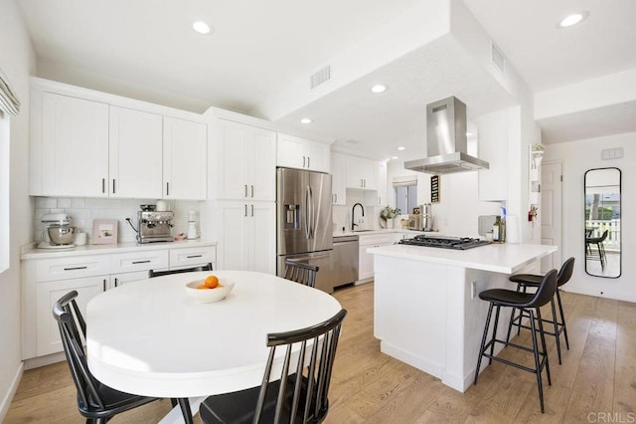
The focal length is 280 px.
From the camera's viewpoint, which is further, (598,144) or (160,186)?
(598,144)

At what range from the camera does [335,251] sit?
14.4ft

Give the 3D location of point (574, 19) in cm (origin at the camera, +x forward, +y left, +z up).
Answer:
(210, -191, 143)

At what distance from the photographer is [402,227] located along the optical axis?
19.8ft

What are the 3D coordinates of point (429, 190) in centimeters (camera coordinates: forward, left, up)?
(573, -226, 43)

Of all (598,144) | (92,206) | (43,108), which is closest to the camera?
(43,108)

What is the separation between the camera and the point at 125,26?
7.22 feet

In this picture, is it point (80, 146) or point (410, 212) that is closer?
point (80, 146)

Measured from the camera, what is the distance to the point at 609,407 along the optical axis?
178cm

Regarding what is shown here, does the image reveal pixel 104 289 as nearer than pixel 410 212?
Yes

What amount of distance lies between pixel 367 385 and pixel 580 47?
3307 mm

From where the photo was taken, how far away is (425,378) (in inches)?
82.6

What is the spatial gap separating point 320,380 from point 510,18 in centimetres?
272

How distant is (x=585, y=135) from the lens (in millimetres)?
4059

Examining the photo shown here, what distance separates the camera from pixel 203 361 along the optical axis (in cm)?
86

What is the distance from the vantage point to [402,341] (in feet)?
7.70

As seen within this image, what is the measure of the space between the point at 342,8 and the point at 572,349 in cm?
344

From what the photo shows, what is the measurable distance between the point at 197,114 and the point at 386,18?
2218mm

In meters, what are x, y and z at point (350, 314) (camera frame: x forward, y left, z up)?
(3.44, -0.39, -1.24)

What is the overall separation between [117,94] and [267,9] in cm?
214

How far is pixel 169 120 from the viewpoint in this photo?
10.1ft

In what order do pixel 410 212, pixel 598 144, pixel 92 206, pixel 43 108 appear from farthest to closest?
pixel 410 212 > pixel 598 144 > pixel 92 206 > pixel 43 108

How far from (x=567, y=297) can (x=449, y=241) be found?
2958 millimetres
